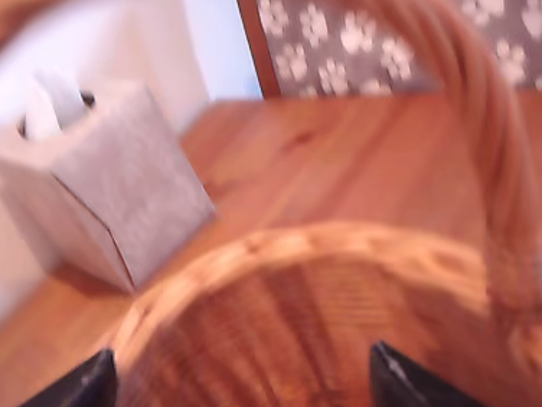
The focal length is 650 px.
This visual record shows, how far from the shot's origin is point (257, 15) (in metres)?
0.585

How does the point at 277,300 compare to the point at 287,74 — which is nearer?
the point at 277,300

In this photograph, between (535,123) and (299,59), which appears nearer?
(535,123)

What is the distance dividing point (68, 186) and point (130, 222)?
56mm

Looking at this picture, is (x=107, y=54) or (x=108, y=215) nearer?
(x=108, y=215)

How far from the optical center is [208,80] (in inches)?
26.55

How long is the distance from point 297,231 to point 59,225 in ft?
0.880

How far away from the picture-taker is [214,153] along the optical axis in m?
0.598

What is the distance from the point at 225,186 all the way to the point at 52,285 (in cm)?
16.6

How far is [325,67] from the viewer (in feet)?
1.884

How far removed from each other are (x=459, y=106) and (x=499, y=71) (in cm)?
1.1

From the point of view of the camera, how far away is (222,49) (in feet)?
2.241

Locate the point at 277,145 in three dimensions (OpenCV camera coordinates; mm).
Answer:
(5, -50, 565)

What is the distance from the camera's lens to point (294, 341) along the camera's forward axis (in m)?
0.283

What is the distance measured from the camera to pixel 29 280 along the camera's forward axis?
536 mm

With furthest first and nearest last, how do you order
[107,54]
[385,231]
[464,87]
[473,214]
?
[107,54] > [473,214] > [385,231] > [464,87]

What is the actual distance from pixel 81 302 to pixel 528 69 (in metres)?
0.368

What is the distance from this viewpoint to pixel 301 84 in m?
0.602

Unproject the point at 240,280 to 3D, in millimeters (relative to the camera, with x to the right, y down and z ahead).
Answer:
(-13, 32, 269)

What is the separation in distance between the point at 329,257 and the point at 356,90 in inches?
13.29

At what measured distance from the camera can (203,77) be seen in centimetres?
67.1

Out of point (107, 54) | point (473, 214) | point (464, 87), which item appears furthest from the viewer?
point (107, 54)

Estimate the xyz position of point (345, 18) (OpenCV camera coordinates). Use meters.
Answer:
(0.059, -0.148, 0.534)
